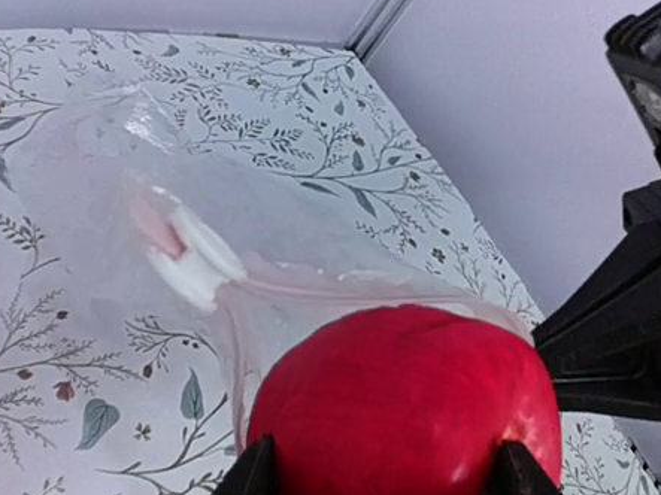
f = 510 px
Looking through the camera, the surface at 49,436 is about 23.5 centimetres away.
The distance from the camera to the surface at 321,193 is 45.5 centimetres.
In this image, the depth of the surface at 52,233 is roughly 30.1 centimetres.
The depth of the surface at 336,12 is 61.9 centimetres.
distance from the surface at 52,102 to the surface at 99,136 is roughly 5.2 centimetres
